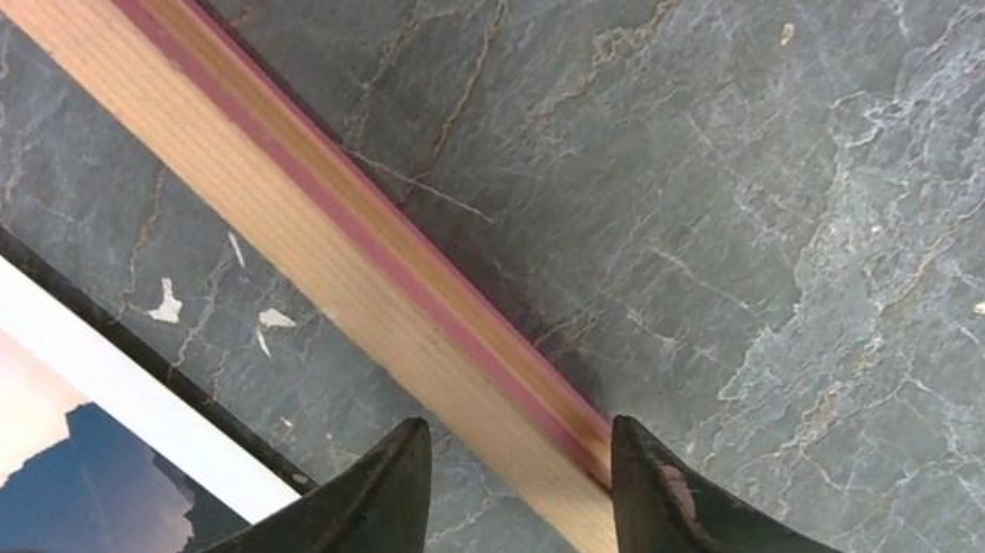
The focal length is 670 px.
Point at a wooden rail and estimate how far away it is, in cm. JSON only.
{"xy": [125, 30], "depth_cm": 11.5}
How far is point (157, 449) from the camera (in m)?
0.164
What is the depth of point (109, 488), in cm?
16.8
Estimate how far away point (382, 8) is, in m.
0.128
